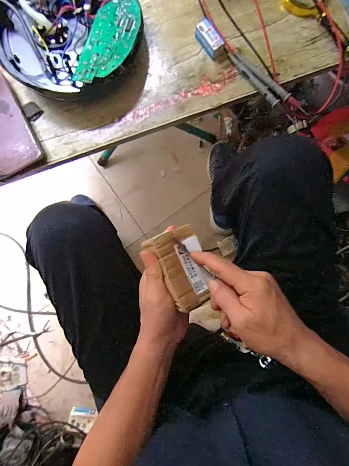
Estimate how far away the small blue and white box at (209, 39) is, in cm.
40.1
